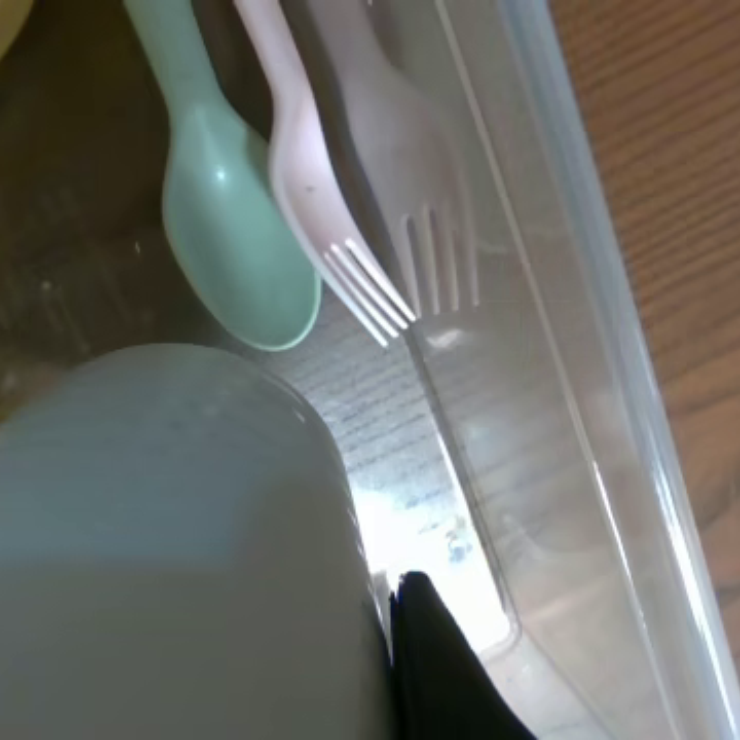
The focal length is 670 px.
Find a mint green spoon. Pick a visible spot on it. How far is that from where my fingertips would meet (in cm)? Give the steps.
Where the fingertips would meet: at (356, 607), depth ≈ 9.5 cm
Mint green spoon: at (249, 274), depth ≈ 15.4 cm
Ahead = object depth - fingertip depth = 15.4 - 9.5 = 5.9 cm
Right of the fingertips ≈ -2.5 cm
Down from the fingertips ≈ -5.6 cm
Total distance = √(ahead² + right² + down²) = √(5.9² + (-2.5)² + (-5.6)²) = 8.5 cm
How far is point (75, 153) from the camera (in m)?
0.15
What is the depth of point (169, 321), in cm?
16.4
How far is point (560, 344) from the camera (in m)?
0.18
